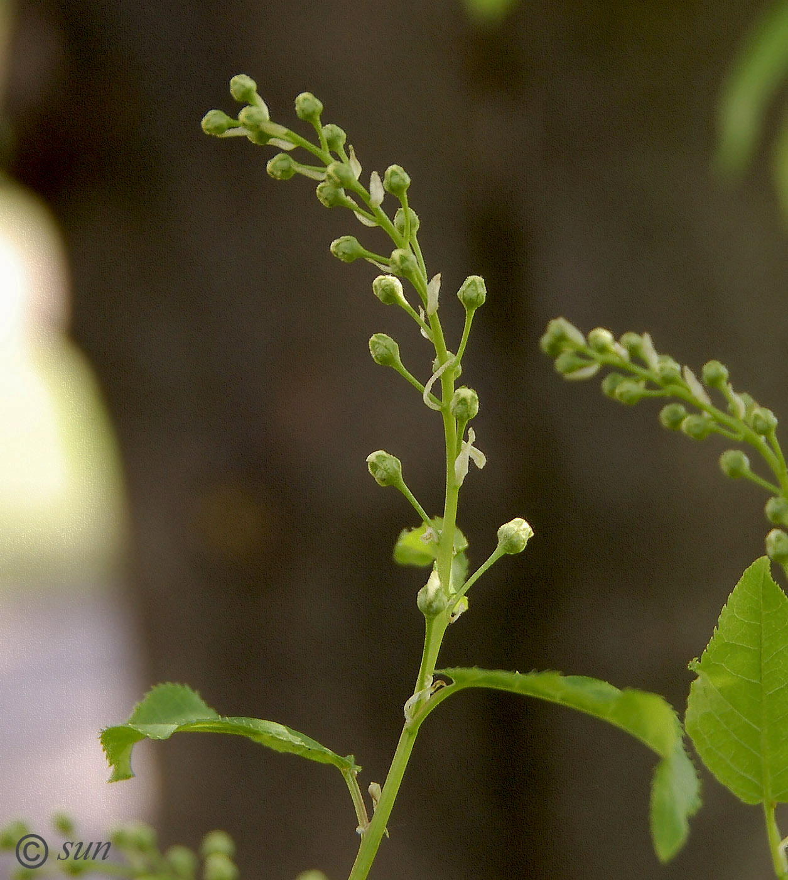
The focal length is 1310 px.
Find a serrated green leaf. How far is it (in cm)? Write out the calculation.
Position in the image: (628, 719)
Edges: (441, 670), (698, 800)
Span in the image = sqrt((698 - 441)^2 + (800 - 670)^2) = 288 px
Actual span ≈ 3.7 cm
Distance from the camera = focal length * actual span / span in the image = 1310 * 3.7 / 288 = 16.8 cm
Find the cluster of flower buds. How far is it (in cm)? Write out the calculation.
Position in the image: (387, 285)
Edges: (242, 74), (519, 549)
Span in the image = sqrt((519 - 242)^2 + (549 - 74)^2) = 550 px
Actual span ≈ 8.5 cm
Distance from the camera = focal length * actual span / span in the image = 1310 * 8.5 / 550 = 20.2 cm
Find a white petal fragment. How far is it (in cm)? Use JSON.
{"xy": [468, 457], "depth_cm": 19.2}
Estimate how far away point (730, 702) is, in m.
0.202
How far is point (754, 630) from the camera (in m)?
0.197
